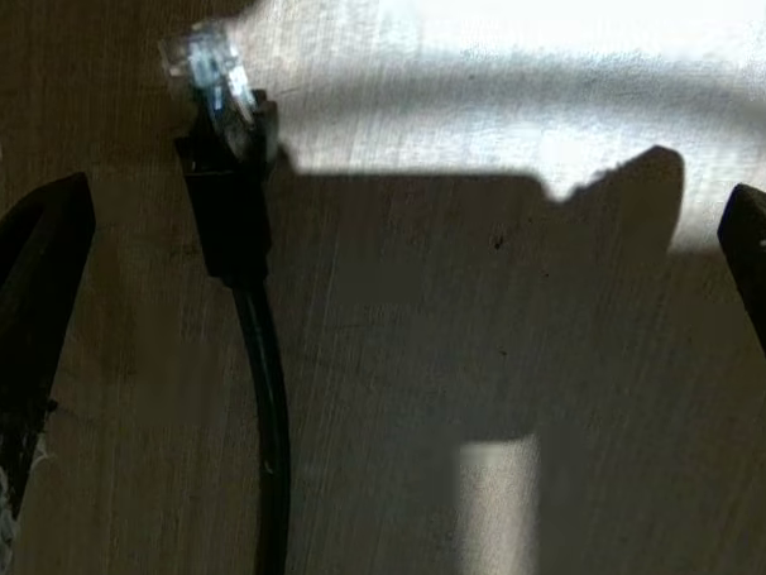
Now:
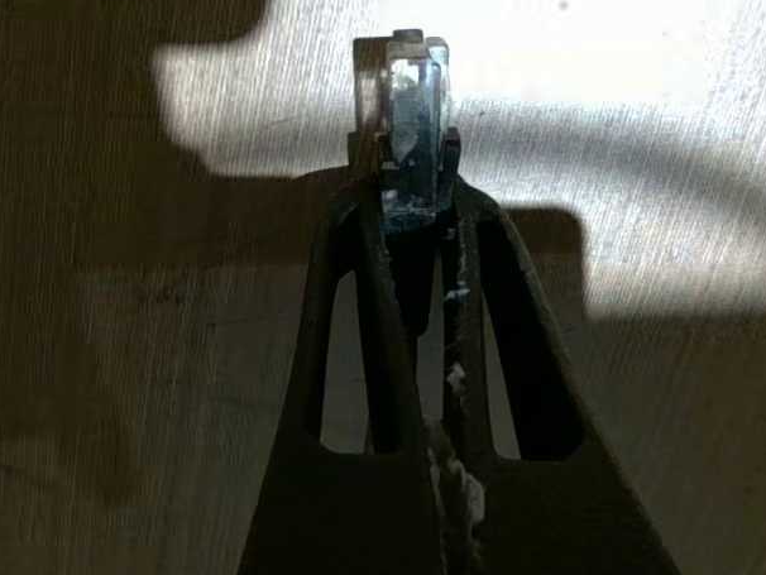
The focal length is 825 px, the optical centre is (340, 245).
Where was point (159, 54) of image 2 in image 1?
[180, 33]
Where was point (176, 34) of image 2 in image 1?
[194, 14]
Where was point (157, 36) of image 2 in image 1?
[178, 16]
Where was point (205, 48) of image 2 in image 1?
[219, 25]
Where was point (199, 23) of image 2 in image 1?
[214, 4]
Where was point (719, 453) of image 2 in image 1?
[703, 386]
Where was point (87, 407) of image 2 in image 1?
[127, 352]
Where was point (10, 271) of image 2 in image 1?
hidden
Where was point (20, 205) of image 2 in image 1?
[63, 171]
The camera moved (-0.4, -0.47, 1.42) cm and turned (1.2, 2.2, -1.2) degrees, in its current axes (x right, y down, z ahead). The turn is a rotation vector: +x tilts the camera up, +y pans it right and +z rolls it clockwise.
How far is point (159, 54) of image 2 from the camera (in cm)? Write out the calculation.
Same point in image 1: (180, 33)
Lens distortion: small
Without the rotation = (180, 33) rotated by (-1.2, -2.2, 1.2) degrees = (152, 46)
Parallax in y = 46 - 54 = -8 px, too small to triangulate
Depth ≈ 11.6 cm
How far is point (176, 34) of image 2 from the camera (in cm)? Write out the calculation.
Same point in image 1: (194, 14)
Lens distortion: small
Without the rotation = (194, 14) rotated by (-1.2, -2.2, 1.2) degrees = (167, 28)
Parallax in x = 167 - 176 = -9 px, too small to triangulate
Depth ≈ 11.5 cm
